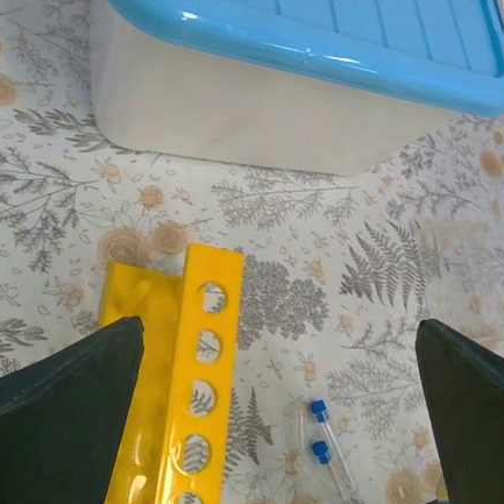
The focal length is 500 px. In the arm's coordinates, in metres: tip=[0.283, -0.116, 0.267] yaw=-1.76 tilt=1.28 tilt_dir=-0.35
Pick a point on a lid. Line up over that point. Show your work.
Lid: pixel (406, 38)
Where the gripper would land: (118, 402)
Gap right in the image ≈ 0.134 m
Gap up in the image ≈ 0.237 m
Image right, in the arm's axes = (cos(yaw), sin(yaw)) = (cos(-1.76), sin(-1.76)) = (-0.188, -0.982)
Image up, in the arm's axes = (-sin(yaw), cos(yaw)) = (0.982, -0.188)
Move = gap right * image right + gap up * image up = 0.134 * (-0.188, -0.982) + 0.237 * (0.982, -0.188) = (0.208, -0.176) m
Goal = tip + move = (0.283, -0.116) + (0.208, -0.176) = (0.491, -0.292) m
Distance to move = sqrt(0.208^2 + (-0.176)^2) = 0.272 m
Lined up to begin with (within 0.02 m)? 0.272 >= 0.02, so no
